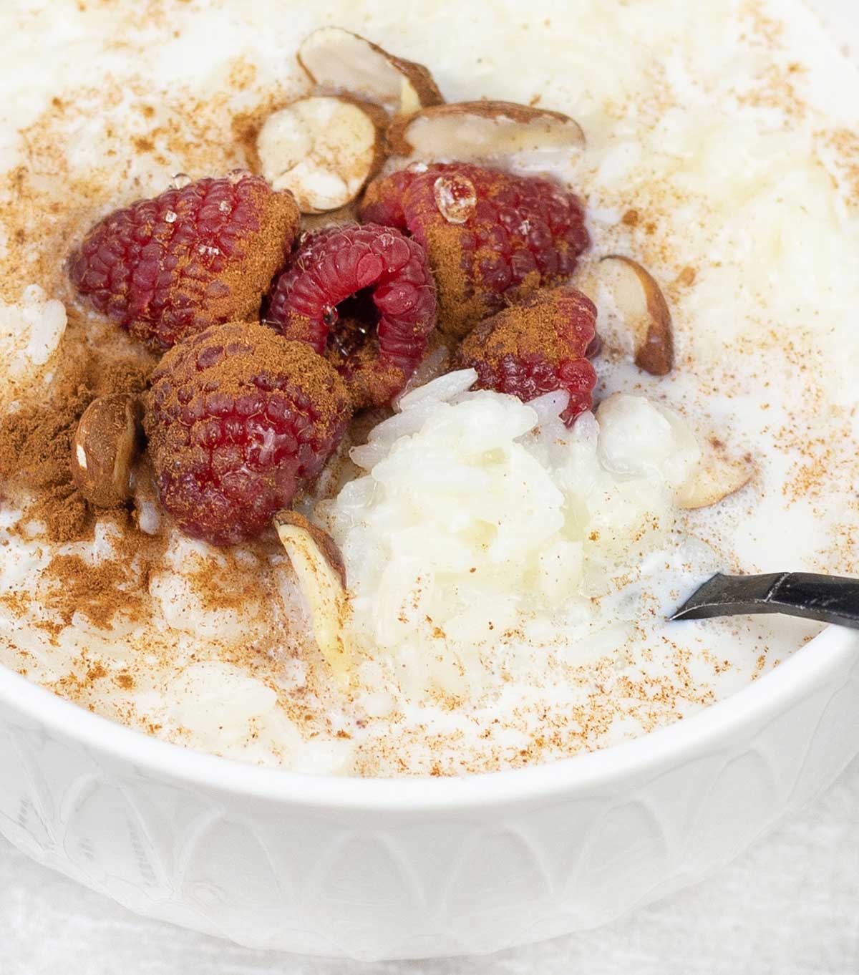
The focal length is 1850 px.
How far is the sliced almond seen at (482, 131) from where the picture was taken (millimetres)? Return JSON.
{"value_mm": 195}
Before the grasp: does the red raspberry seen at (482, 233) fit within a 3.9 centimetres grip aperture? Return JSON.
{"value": true}
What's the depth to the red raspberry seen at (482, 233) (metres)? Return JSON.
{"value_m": 0.182}
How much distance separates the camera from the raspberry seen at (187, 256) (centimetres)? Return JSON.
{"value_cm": 17.8}
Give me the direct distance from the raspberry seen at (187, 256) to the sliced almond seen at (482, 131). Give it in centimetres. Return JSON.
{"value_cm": 3.7}
